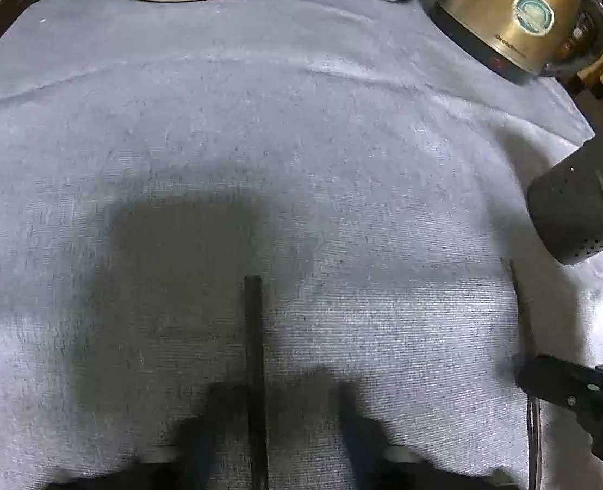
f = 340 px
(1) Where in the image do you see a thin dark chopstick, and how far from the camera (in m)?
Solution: (254, 368), 0.13 m
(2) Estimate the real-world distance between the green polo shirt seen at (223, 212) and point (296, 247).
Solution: Not in this picture
